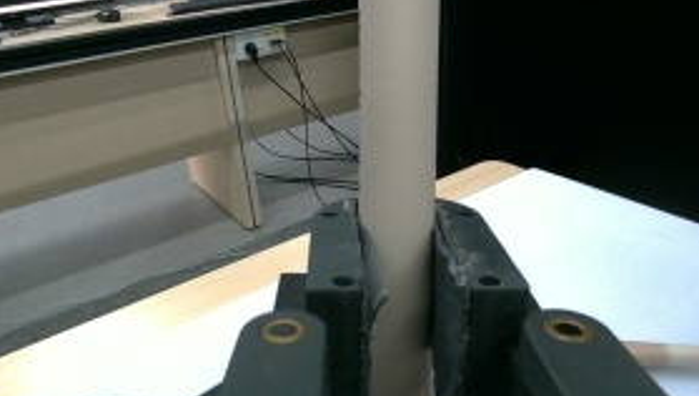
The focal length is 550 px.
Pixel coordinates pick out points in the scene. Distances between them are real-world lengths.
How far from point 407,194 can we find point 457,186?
597 mm

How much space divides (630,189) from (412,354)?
4.392ft

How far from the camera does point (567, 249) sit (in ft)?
1.719

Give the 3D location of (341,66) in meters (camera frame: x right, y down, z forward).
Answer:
(-0.027, -0.456, 1.895)

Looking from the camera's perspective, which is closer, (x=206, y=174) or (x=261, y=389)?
(x=261, y=389)

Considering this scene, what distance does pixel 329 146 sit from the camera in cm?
208.8

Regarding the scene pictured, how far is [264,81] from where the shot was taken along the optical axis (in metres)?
1.771

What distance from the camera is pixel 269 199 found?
2155mm

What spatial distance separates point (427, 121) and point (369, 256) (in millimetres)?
25

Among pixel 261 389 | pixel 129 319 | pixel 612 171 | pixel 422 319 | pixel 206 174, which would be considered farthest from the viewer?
pixel 206 174

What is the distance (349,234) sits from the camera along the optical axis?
0.095 meters

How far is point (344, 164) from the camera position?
215.2cm

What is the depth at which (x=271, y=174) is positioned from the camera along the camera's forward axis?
235.6 cm

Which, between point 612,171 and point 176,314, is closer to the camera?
point 176,314

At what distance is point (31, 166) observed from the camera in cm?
149.8

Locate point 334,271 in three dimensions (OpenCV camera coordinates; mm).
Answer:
(-2, 11, 82)

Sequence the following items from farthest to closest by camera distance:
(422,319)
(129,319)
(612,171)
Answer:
(612,171) → (129,319) → (422,319)

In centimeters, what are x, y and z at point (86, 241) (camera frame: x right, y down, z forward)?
(-97.6, 16.3, 200.3)

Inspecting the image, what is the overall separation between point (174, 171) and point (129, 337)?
2166 millimetres

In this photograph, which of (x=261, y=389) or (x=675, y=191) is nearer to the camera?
(x=261, y=389)

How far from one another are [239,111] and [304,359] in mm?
1754

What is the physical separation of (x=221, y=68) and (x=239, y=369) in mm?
1710

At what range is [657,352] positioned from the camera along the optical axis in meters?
0.365
